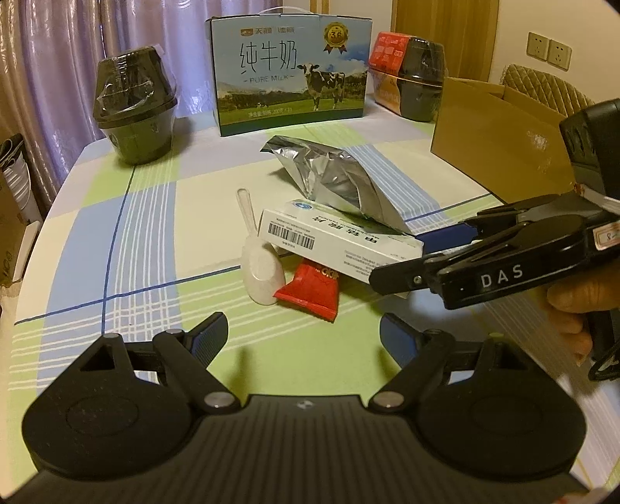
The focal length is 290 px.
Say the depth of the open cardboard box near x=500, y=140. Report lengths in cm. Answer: 29.4 centimetres.
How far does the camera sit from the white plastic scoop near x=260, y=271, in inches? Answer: 8.8 inches.
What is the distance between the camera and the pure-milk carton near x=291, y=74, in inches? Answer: 16.0 inches.
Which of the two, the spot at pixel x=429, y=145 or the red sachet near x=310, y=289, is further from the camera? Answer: The spot at pixel x=429, y=145.
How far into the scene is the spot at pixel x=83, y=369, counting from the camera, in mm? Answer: 62 millimetres.
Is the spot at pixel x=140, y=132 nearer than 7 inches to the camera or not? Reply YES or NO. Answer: NO.
